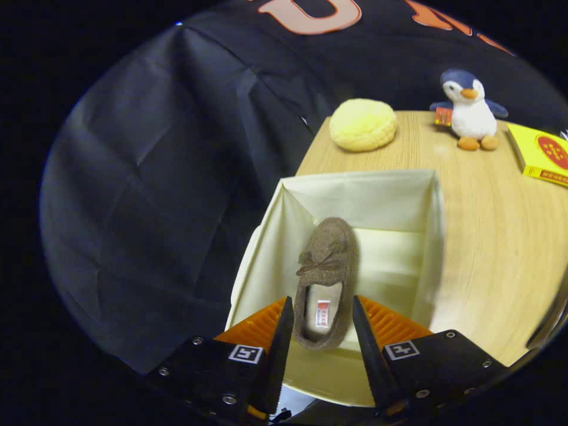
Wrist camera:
If you stretched a string from the brown shoe at [326, 278] straight to the open box at [362, 198], how long would it be (inches)?

roughly 5 in

For this photo, is the spot at pixel [236, 158] or the open box at [362, 198] closer to the camera?

the open box at [362, 198]

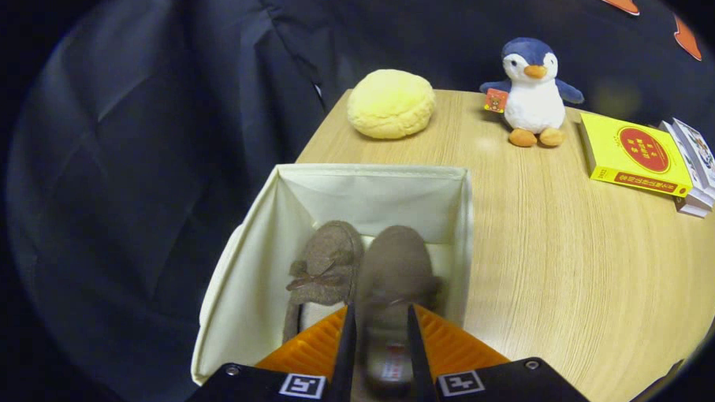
If you stretched a string from the wooden tabletop at [579, 289] straight to the open storage box at [247, 281], how long would it be (inches)?

roughly 16 in

For this photo, is the open storage box at [247, 281] or the spot at pixel [178, 104] closer to the camera?

the open storage box at [247, 281]

